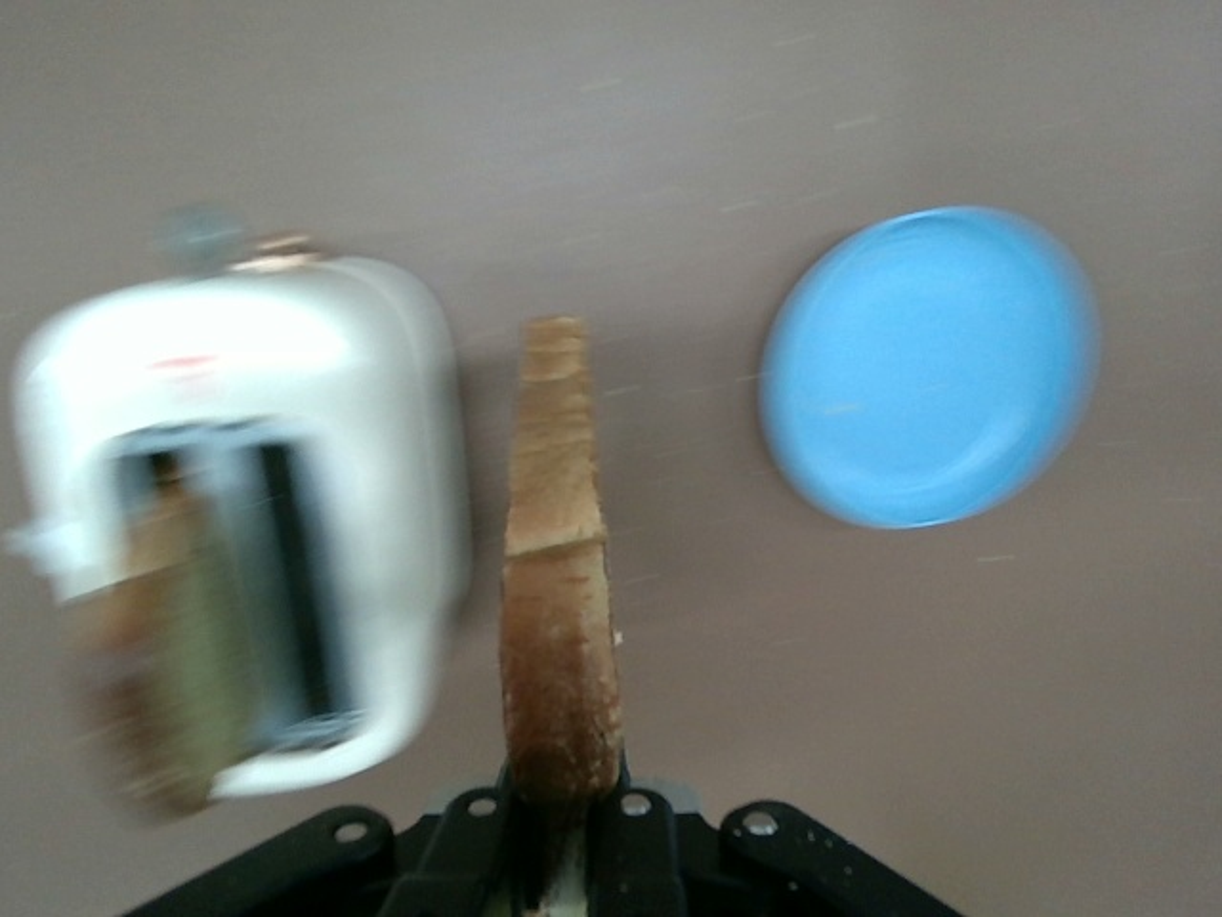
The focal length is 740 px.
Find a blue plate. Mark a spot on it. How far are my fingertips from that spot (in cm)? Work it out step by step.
Where the fingertips would meet: pixel (570, 746), depth ~ 16.4 cm
Blue plate: pixel (930, 352), depth ~ 47.0 cm
Forward = object depth - fingertip depth = 47.0 - 16.4 = 30.6 cm
Right of the fingertips ~ 21.0 cm
Down from the fingertips ~ -13.5 cm
Total distance = sqrt(forward**2 + right**2 + down**2) = sqrt(30.6**2 + 21.0**2 + (-13.5)**2) = 39.5 cm
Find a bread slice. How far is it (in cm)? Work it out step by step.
Pixel: (558, 639)
Edges: (504, 566), (604, 557)
Span in pixels = sqrt((604 - 504)**2 + (566 - 557)**2) = 100 px
Actual span ~ 1.8 cm
Distance from the camera = focal length * actual span / span in pixels = 740 * 1.8 / 100 = 13.3 cm
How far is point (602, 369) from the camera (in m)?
0.453
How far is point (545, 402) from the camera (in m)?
0.171
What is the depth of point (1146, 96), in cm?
44.7
